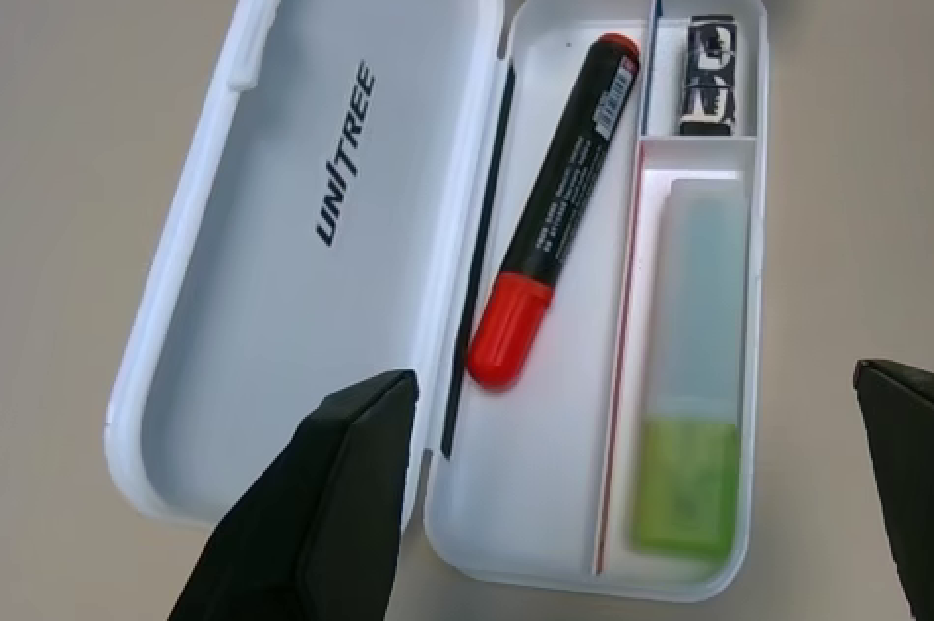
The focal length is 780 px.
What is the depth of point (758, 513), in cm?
21.0
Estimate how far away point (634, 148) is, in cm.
25.4
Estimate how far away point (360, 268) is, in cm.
20.3
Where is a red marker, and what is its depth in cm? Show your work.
Location: (541, 244)
Endpoints: (528, 201), (579, 221)
Apparent span = √((579 − 528)² + (221 − 201)²) = 55 px
Actual span ≈ 1.7 cm
Distance from the camera = focal length × actual span / apparent span = 780 × 1.7 / 55 = 24.1 cm
